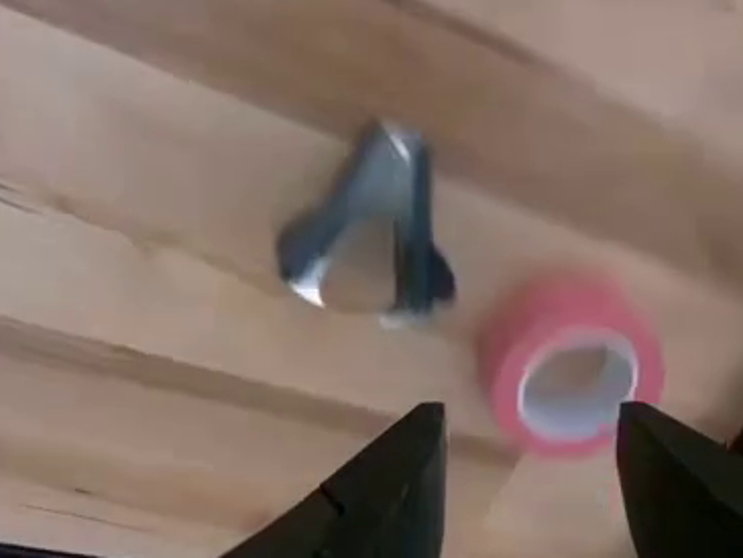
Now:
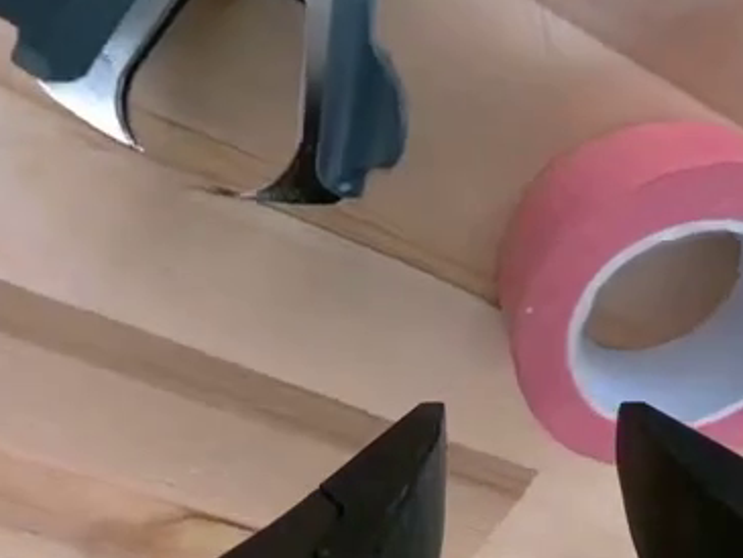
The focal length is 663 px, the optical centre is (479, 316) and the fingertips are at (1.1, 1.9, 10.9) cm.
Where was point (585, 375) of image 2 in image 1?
[527, 412]
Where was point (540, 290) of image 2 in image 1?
[505, 365]
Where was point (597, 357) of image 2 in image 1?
[532, 402]
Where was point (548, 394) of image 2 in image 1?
[507, 421]
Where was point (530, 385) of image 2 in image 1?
[497, 416]
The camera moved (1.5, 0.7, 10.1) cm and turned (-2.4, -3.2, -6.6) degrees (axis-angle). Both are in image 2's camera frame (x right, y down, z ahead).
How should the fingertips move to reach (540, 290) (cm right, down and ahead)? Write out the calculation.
In image 1: (505, 365)
Lens distortion: too large to triangulate
Depth ~ 10.2 cm
Right of the camera = (x - centre x) * depth / focal length = (540 - 479) * 10.2 / 663 = 0.9 cm
Down from the camera = (y - centre y) * depth / focal length = (290 - 316) * 10.2 / 663 = -0.4 cm
From the fingertips = (right, down, depth) - fingertips = (0.9, -0.4, 10.2) - (1.1, 1.9, 10.9) = (-0.2, -2.3, -0.7) cm
Between the fingers? no
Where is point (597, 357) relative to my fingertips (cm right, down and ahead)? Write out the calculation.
In image 1: (532, 402)
Lens distortion: too large to triangulate
Depth ~ 12.7 cm
Right of the camera = (x - centre x) * depth / focal length = (597 - 479) * 12.7 / 663 = 2.3 cm
Down from the camera = (y - centre y) * depth / focal length = (357 - 316) * 12.7 / 663 = 0.8 cm
From the fingertips = (right, down, depth) - fingertips = (2.3, 0.8, 12.7) - (1.1, 1.9, 10.9) = (1.2, -1.1, 1.8) cm
Between the fingers? no
